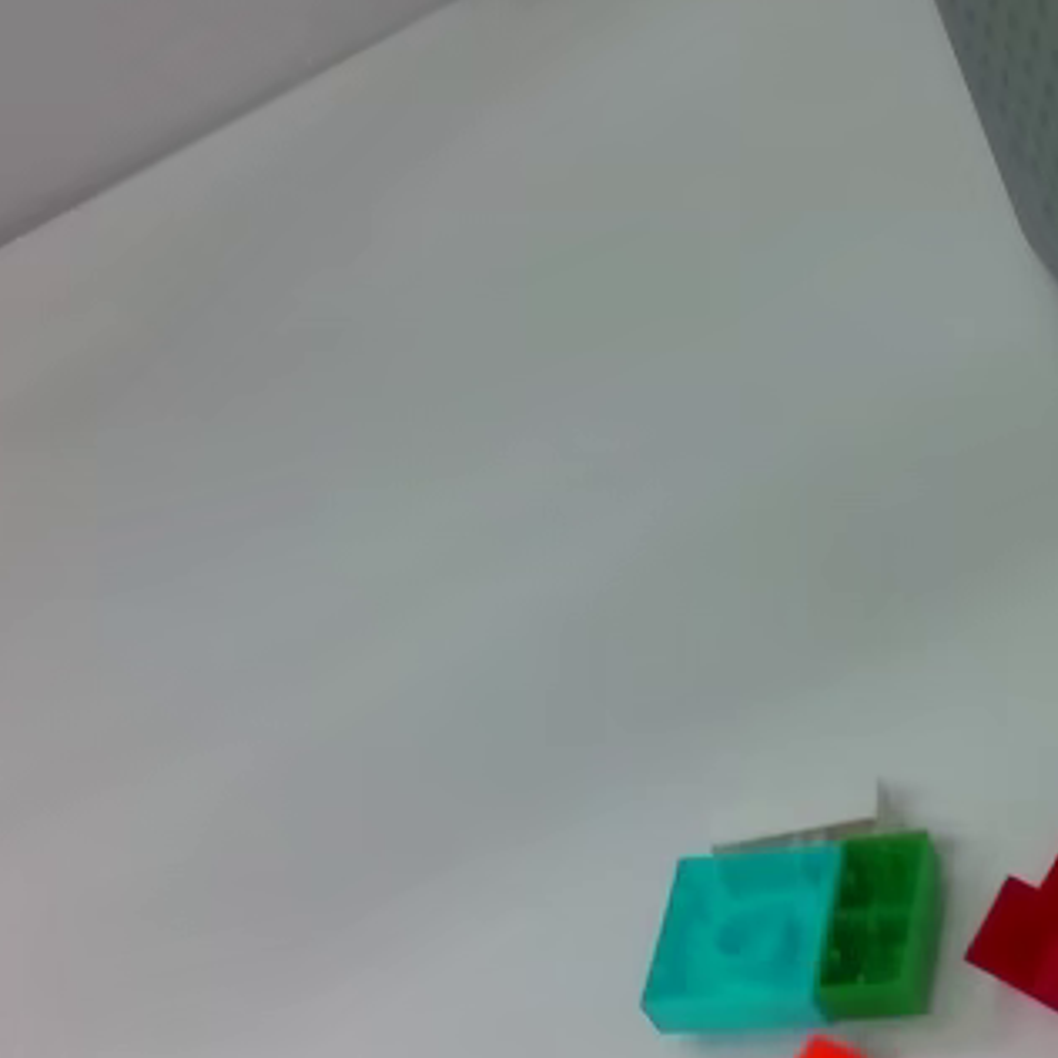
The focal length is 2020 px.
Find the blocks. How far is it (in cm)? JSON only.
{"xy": [741, 942], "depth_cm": 34.0}
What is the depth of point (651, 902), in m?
0.375
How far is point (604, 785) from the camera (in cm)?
40.1
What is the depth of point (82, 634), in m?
0.514
